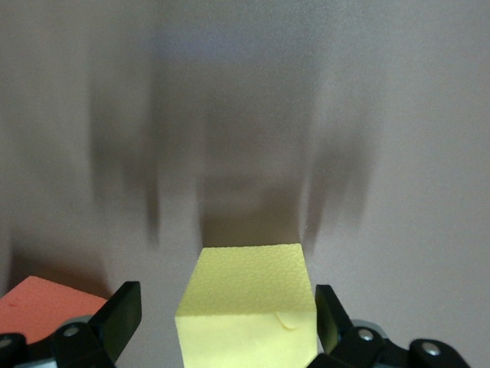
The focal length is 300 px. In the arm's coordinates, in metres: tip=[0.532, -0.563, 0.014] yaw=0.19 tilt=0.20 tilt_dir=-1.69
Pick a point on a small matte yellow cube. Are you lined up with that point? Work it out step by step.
Small matte yellow cube: at (249, 307)
Spot straight below the gripper: (228, 299)
Gap right in the picture: about 0.013 m
Gap up in the picture: about 0.021 m, ignoring height (the point only appears below the landing spot because of the viewpoint)
Picture right, in the arm's axes = (cos(yaw), sin(yaw)) = (cos(0.19), sin(0.19)) = (0.982, 0.189)
Picture up, in the arm's axes = (-sin(yaw), cos(yaw)) = (-0.189, 0.982)
Move = gap right * picture right + gap up * picture up = 0.013 * (0.982, 0.189) + 0.021 * (-0.189, 0.982) = (0.009, 0.023) m
Target = tip + move = (0.532, -0.563) + (0.009, 0.023) = (0.541, -0.540) m
Length of the move = sqrt(0.009^2 + 0.023^2) = 0.025 m
Lined up (within 0.02 m)? 0.025 >= 0.02, so no
